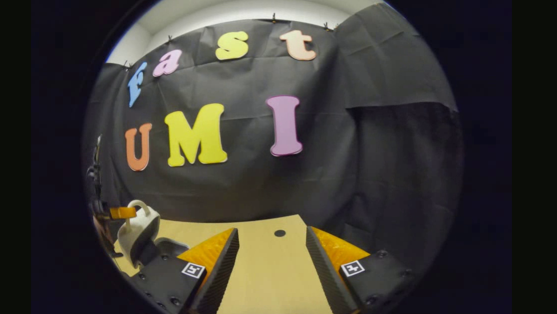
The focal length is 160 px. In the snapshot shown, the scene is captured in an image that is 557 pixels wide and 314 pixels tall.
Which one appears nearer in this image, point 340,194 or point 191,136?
point 191,136

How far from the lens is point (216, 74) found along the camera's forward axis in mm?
726

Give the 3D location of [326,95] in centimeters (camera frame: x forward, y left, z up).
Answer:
(82.6, -28.4, 40.9)

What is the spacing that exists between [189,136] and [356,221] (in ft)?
3.88

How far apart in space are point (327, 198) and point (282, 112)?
0.59 metres

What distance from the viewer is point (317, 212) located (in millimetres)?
845

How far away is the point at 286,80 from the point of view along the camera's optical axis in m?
0.77

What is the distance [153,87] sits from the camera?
2.191 feet

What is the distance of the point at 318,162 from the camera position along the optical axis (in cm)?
82.5

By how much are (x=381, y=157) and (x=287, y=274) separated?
0.80 m

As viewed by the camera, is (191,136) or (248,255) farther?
(191,136)

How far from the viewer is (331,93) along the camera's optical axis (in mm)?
837

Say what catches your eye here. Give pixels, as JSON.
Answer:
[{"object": "small white hard-shell suitcase", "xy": [138, 231]}, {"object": "pale wooden table", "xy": [271, 282]}]

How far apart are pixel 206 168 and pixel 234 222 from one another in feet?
1.16

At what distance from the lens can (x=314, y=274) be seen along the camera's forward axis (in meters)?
0.37

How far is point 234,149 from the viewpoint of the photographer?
2.405 ft
